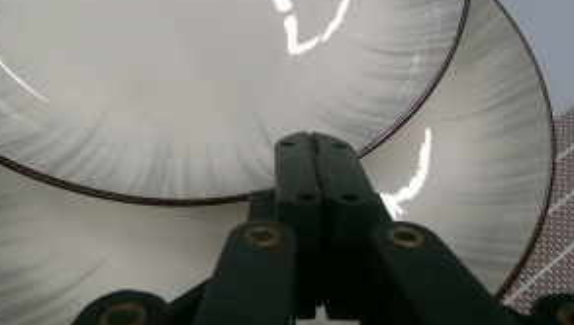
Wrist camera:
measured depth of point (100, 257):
4 in.
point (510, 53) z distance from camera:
5 in.
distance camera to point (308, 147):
4 in.
